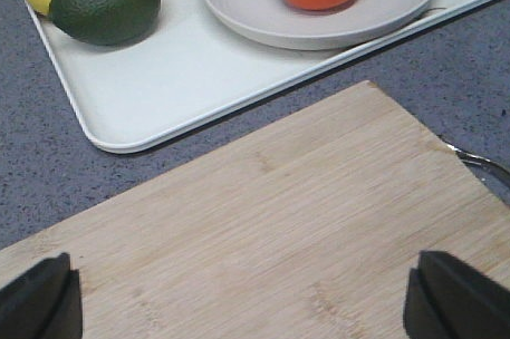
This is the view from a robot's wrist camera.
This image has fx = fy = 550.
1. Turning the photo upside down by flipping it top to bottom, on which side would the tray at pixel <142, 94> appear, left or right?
left
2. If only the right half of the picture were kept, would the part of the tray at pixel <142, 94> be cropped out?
yes
